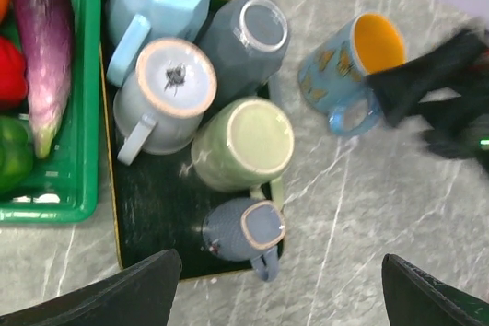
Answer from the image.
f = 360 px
[request] Mirror this picture across its horizontal midline: is the black tray at <162, 203> now right or left of centre?
[reply] left
[request] In the camera's view, would moving the gripper a little to the left bring it sideways nearer to the green mug at <242, 149>?
[reply] yes
[request] Would packing the eggplant away shrink the tally of items right of the gripper in the camera's view?
[reply] no
[request] If a plate must go to the left of both the white mug at <162, 99> and the green mug at <242, 149> in the image, which one must it go beside, the green mug at <242, 149> or the white mug at <162, 99>?
[reply] the white mug
[request] Laying a cloth over one half of the frame, left or right, which half leaves the eggplant uncovered?
[reply] right
[request] The white mug at <162, 99> never gets reached by a sideways scan starting at the image centre if the scan goes which way, left or right?
[reply] right
